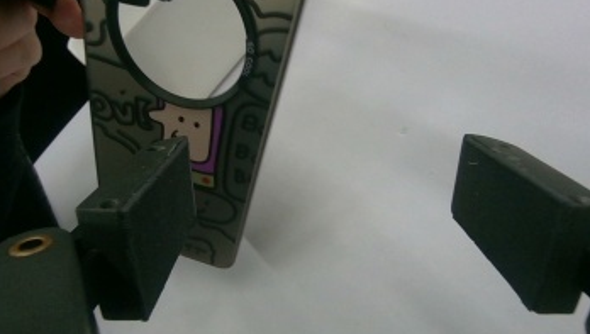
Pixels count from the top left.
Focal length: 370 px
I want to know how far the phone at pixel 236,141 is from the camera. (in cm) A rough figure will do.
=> Approximately 16 cm
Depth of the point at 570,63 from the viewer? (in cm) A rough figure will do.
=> Approximately 20 cm
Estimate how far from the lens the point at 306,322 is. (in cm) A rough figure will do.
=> Approximately 20 cm
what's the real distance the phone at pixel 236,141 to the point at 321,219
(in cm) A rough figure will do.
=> Approximately 9 cm
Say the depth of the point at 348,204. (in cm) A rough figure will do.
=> Approximately 22 cm
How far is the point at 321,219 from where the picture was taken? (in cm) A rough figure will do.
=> Approximately 23 cm
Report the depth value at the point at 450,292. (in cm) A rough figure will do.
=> Approximately 17 cm
